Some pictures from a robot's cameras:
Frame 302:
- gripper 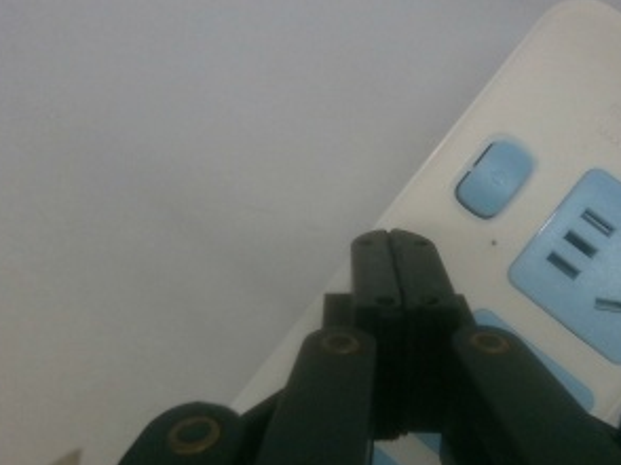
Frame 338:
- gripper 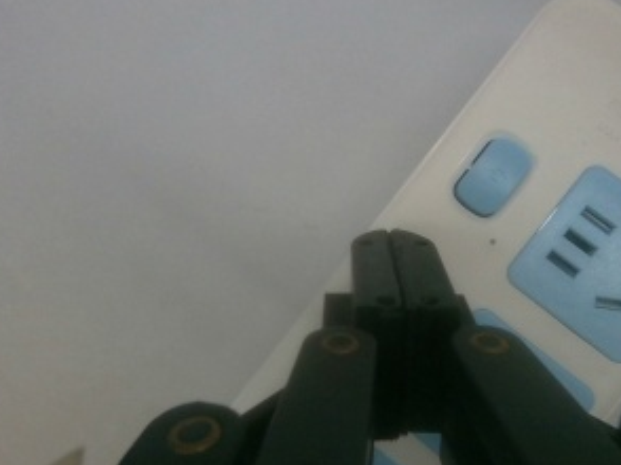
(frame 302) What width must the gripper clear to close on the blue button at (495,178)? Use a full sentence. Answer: The blue button at (495,178) is roughly 12 mm across.
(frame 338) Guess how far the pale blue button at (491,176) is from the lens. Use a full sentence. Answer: The camera is separated from the pale blue button at (491,176) by 109 mm.
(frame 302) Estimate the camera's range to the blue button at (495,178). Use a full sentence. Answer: The estimated depth of the blue button at (495,178) from the camera is 111 mm.
